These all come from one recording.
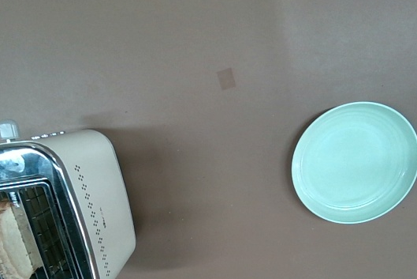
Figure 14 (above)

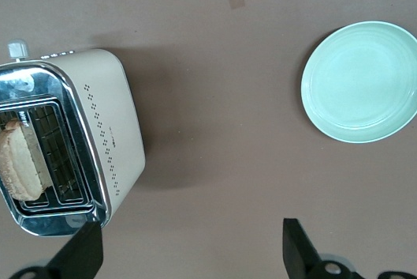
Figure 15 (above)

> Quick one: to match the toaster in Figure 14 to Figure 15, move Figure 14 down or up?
up
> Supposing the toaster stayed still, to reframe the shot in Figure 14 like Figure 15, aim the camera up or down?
down
